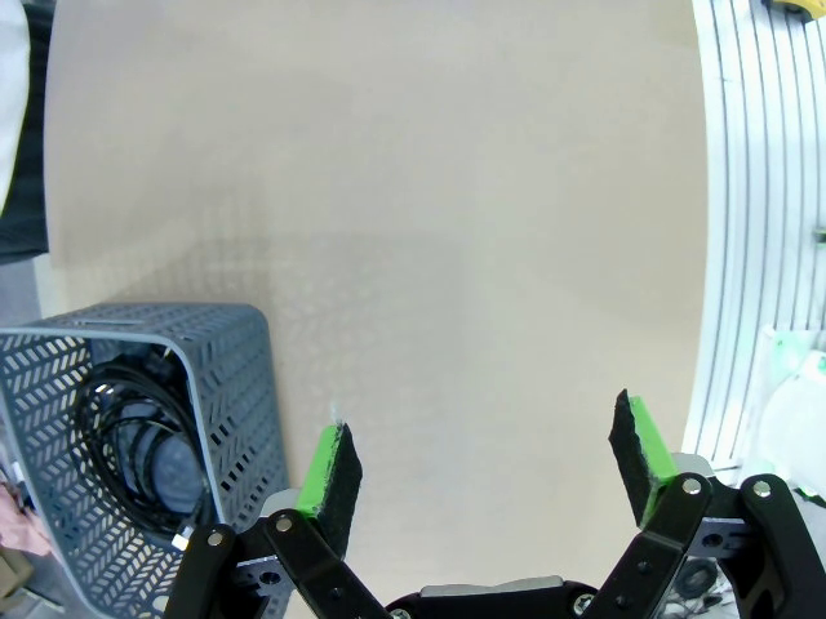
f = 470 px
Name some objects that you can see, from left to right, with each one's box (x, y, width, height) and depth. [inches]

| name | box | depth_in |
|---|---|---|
| gray plastic basket | [0, 304, 288, 314] | 11.2 |
| black fabric | [0, 5, 53, 259] | 14.7 |
| black cable | [70, 351, 144, 189] | 15.4 |

